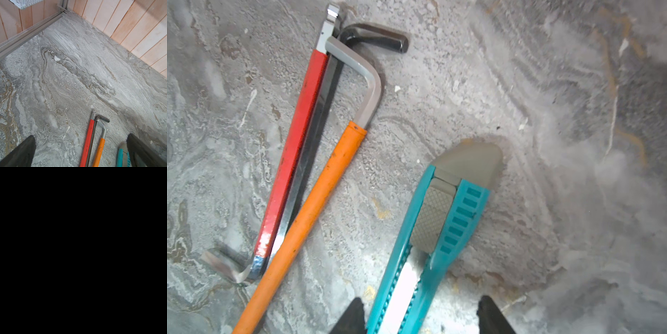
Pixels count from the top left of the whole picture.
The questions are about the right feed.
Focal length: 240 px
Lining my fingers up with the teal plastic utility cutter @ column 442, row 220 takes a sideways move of 0.5 in to the right.
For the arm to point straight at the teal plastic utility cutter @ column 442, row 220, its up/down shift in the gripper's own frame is 0.7 in up.
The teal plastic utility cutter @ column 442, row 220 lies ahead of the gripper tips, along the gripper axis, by 1.2 in.
